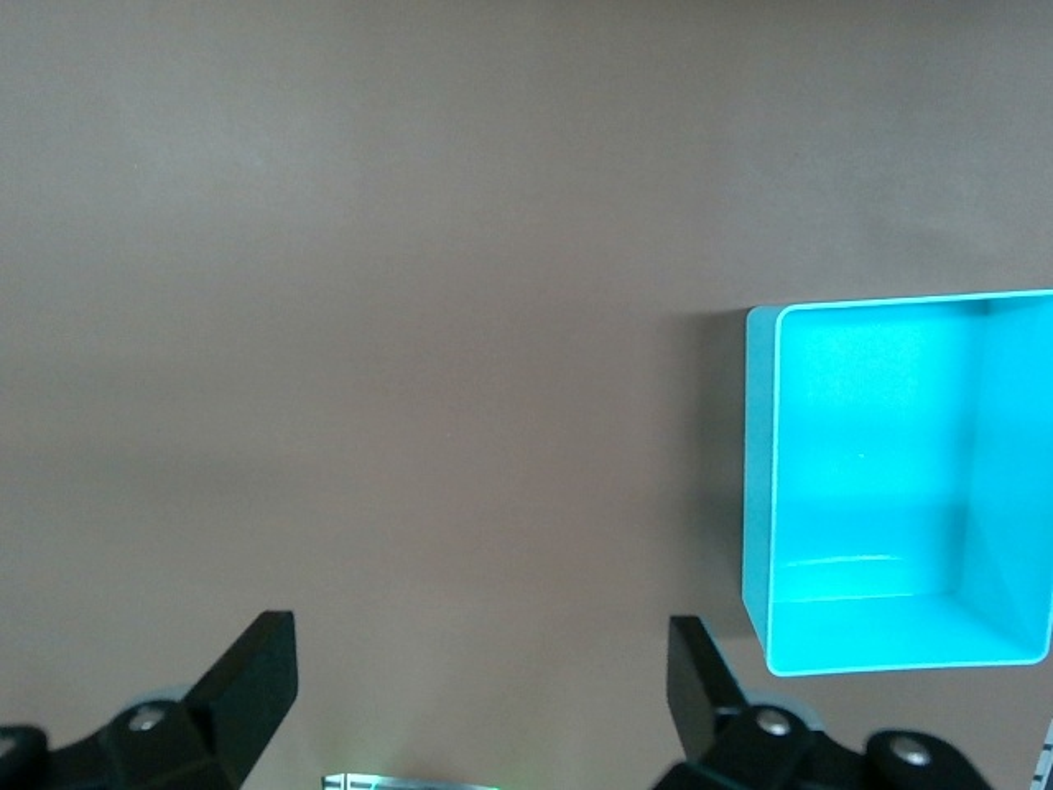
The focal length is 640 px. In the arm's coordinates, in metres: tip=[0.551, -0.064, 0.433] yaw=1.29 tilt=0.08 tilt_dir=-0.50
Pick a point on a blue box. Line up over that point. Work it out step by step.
Blue box: pixel (760, 478)
Going straight down, the gripper lands at: (521, 371)
Gap right in the picture ≈ 0.209 m
Gap up in the picture ≈ -0.089 m
Picture right, in the arm's axes = (cos(yaw), sin(yaw)) = (cos(1.29), sin(1.29)) = (0.277, 0.961)
Picture up, in the arm's axes = (-sin(yaw), cos(yaw)) = (-0.961, 0.277)
Move = gap right × picture right + gap up × picture up = 0.209 × (0.277, 0.961) + (-0.089) × (-0.961, 0.277) = (0.143, 0.176) m
Goal = tip + move = (0.551, -0.064) + (0.143, 0.176) = (0.694, 0.112) m
Length of the move = √(0.143² + 0.176²) = 0.227 m
Lined up before the move (within 0.02 m)? 0.227 ≥ 0.02, so no
